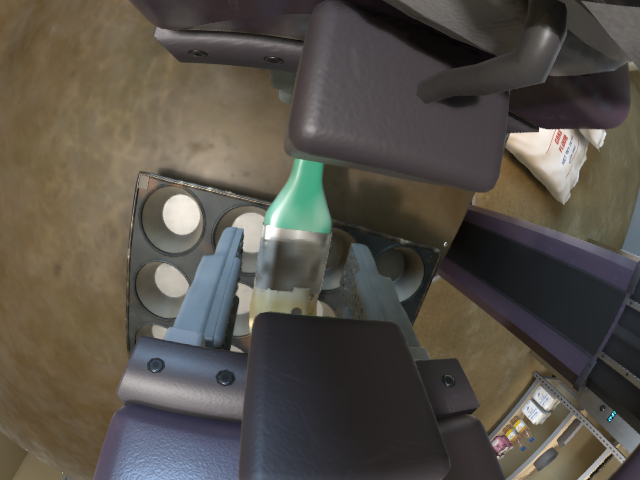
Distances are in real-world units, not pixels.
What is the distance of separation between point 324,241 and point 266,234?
0.104 feet

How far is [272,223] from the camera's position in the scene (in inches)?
5.86

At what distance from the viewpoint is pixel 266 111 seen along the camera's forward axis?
0.23m

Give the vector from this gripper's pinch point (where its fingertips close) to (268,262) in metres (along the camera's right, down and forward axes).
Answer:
(-0.014, 0.003, -0.004)

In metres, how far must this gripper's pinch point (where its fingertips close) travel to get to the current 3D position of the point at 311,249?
0.01

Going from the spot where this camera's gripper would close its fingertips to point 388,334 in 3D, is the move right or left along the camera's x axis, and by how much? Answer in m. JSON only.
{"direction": "right", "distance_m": 0.028}

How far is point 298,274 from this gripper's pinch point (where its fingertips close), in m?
0.01

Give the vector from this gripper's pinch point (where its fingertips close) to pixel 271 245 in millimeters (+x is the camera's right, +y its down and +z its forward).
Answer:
(-12, -7, -7)

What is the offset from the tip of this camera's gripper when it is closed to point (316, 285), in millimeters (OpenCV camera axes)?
(12, 16, 6)

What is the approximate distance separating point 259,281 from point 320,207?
0.05 m

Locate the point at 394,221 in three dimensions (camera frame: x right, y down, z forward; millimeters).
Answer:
(74, -18, 279)

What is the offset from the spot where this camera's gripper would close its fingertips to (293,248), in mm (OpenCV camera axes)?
(0, -5, -4)

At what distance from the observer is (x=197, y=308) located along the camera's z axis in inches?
3.53

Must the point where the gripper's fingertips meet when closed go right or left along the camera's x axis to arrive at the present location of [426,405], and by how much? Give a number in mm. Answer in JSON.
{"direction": "right", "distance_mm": 32}

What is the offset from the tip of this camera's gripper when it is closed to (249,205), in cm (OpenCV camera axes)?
(-4.3, -3.7, 7.0)

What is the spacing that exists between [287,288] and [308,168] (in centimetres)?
6.7

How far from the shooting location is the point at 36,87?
17.9 cm

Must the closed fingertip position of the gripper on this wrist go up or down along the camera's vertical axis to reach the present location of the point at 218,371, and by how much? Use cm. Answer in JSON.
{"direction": "down", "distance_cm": 2.2}

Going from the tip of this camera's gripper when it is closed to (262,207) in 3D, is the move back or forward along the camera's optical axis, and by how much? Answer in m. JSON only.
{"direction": "forward", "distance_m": 0.072}

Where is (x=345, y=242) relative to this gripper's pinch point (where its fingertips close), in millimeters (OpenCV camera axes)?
(38, -7, 112)
